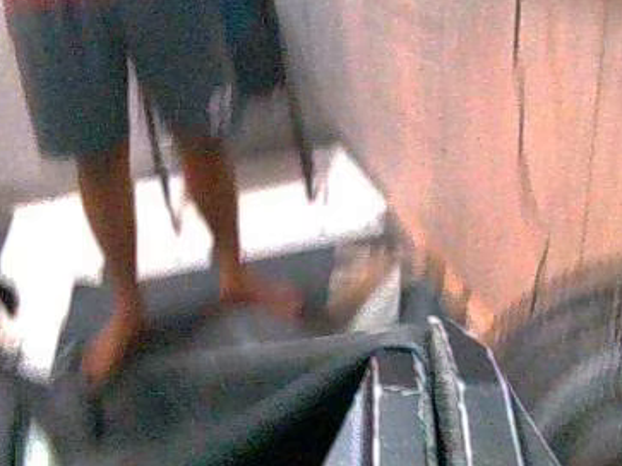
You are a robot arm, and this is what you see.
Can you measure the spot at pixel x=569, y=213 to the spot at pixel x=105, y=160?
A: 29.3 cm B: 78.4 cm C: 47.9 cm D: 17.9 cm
B
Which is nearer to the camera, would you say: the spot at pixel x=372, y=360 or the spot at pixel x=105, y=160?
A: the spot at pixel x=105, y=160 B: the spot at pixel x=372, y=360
B
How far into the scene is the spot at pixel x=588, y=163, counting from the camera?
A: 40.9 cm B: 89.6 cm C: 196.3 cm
B
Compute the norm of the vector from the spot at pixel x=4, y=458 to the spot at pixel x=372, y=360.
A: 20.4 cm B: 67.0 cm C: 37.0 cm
A
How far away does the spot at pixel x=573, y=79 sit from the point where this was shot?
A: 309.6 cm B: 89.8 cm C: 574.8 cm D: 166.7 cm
B
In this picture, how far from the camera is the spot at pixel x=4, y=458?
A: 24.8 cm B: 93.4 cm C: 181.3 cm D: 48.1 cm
A
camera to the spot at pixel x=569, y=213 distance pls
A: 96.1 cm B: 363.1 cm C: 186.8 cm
A
